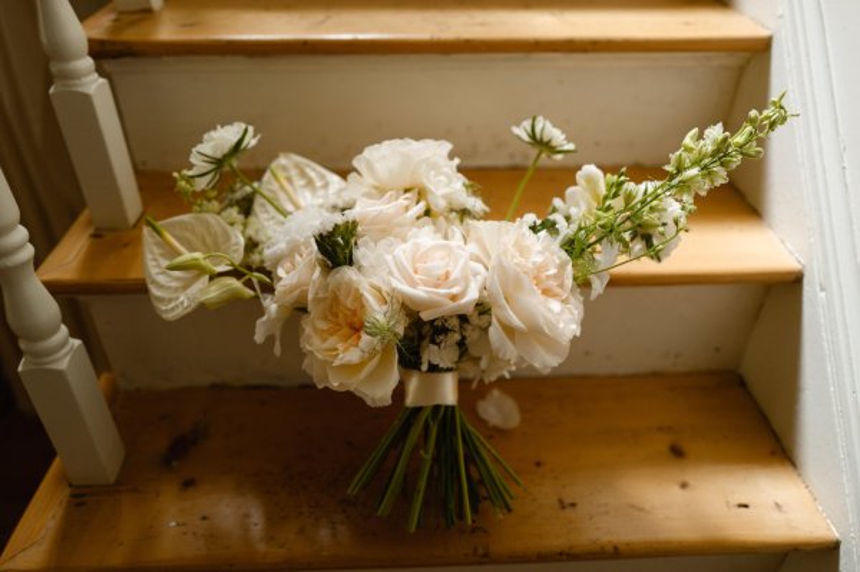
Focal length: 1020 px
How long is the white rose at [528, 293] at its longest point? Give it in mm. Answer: ~116 mm
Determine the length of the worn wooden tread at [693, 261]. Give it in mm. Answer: ~749 mm
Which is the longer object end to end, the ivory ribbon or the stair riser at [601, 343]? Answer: The stair riser
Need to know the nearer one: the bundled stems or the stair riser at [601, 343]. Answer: The bundled stems
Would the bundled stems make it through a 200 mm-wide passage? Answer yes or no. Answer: Yes
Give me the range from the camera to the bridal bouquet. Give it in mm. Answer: ~774 mm
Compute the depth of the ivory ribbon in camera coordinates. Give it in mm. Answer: ~893 mm
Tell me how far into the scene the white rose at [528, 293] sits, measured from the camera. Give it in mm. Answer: ~769 mm
